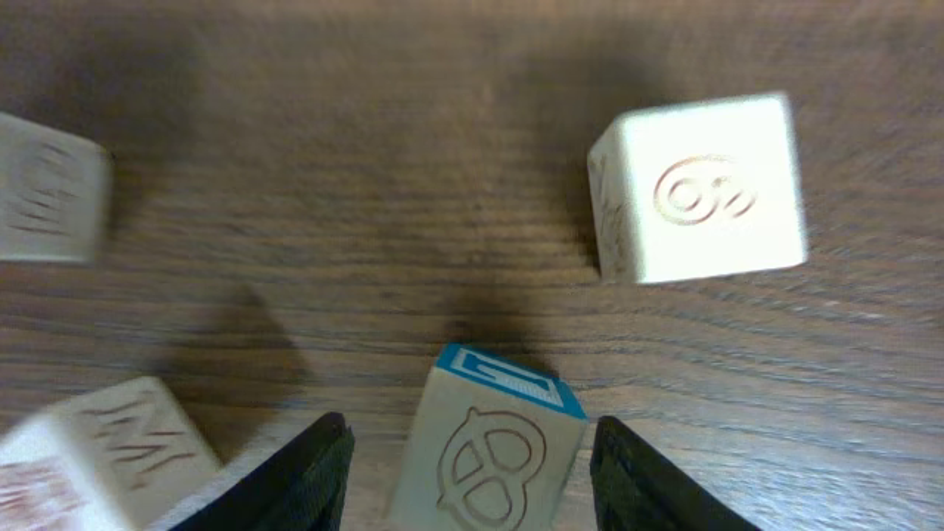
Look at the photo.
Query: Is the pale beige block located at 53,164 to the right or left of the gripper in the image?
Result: left
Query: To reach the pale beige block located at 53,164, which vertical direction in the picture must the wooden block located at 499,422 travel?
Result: up
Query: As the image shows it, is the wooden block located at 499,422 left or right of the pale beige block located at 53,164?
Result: right
